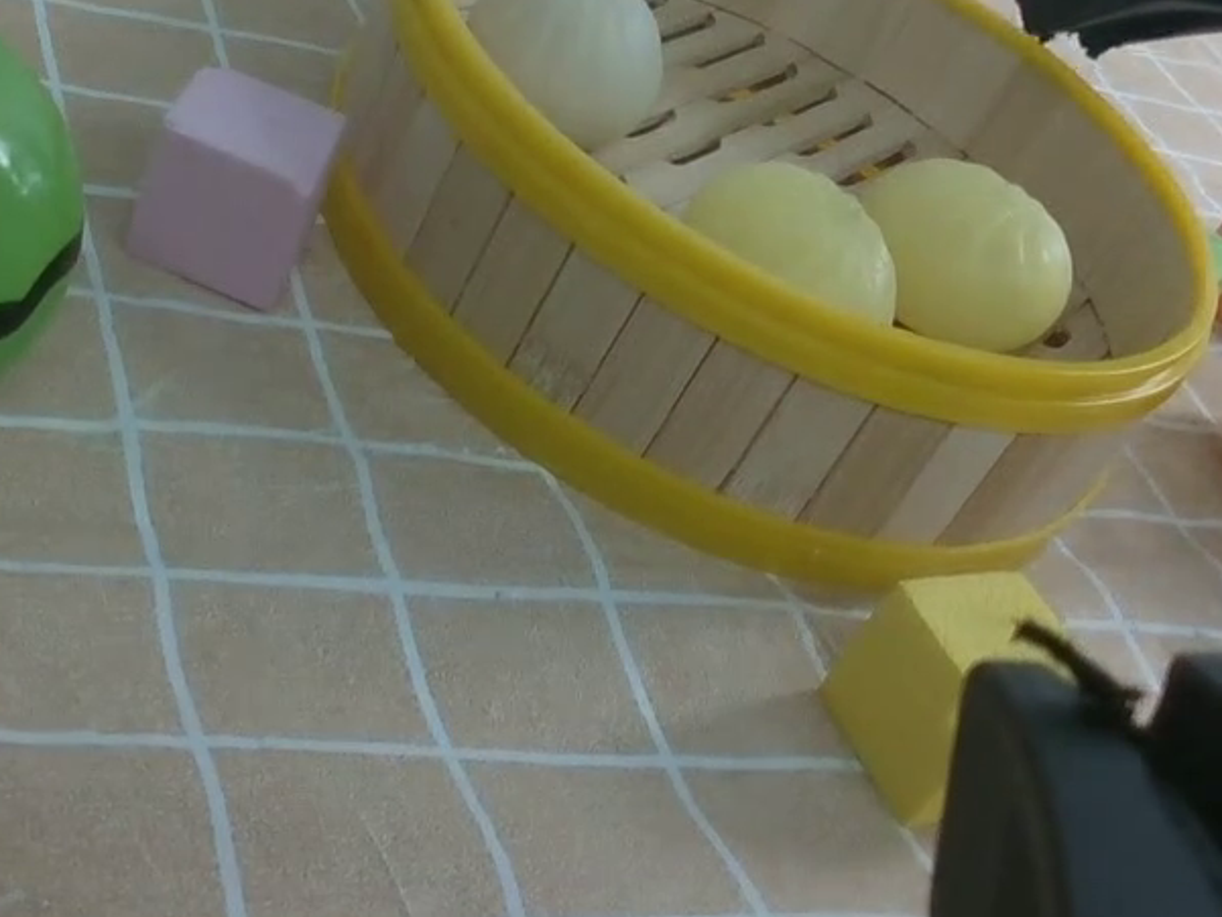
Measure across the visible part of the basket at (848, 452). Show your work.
Actual span ≈ 19.3 cm
Edges: (372, 17), (1124, 437)
Span in pixels = √((1124 - 372)² + (437 - 17)²) = 861 px
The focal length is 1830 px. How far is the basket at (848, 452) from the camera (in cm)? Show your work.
Depth = focal length × actual span / span in pixels = 1830 × 19.3 / 861 = 41.0 cm
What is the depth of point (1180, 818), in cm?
9.6
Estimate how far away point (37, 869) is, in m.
0.277
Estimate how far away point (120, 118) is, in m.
0.444
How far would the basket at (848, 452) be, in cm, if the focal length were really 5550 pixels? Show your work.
Depth = focal length × actual span / span in pixels = 5550 × 19.3 / 861 = 124.4 cm
